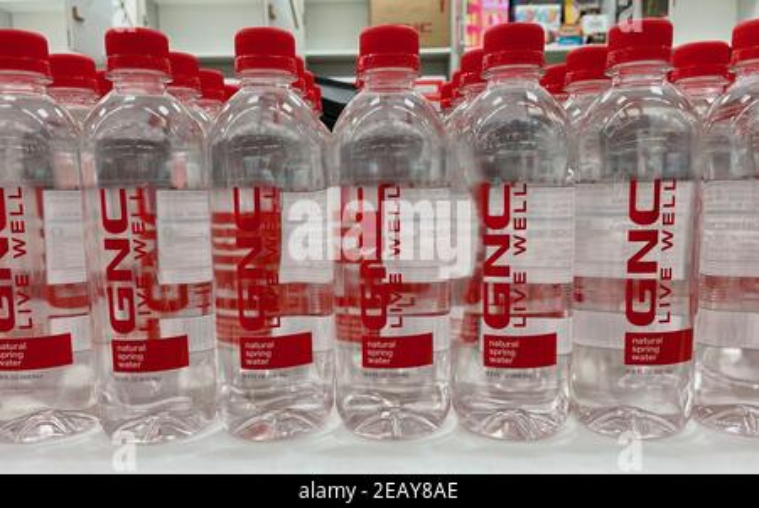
distance from camera to the red bottle cap at (640, 41)? Reply in plain English.
Relative to the camera, the red bottle cap at (640, 41) sits at a depth of 382 mm.
Along the viewing direction, how far away is the spot at pixel (481, 147)? Reply in plain English.
In this image, the depth of the spot at pixel (481, 147) is roughly 433 mm.
Depth of the clear plastic bottle at (636, 245) from the viewer? Reply in plain English.
Along the camera's viewing axis, the clear plastic bottle at (636, 245) is 389 mm out.
What's the camera depth reading for the spot at pixel (646, 86)? Reply in plain English.
Judging by eye, the spot at pixel (646, 86) is 412 mm from the camera.
From this vantage point, how far off is the spot at pixel (427, 284)? Reply in plain English.
The spot at pixel (427, 284) appears at a camera distance of 403 mm.
What's the camera depth reading for the spot at pixel (483, 112)? Reply in plain English.
The range from the camera to the spot at pixel (483, 112) is 432 mm.
I'd like to know the distance between the spot at pixel (481, 147) and the red bottle cap at (640, 41). Reply in plain English.
The distance separating the spot at pixel (481, 147) and the red bottle cap at (640, 41) is roughly 98 mm.
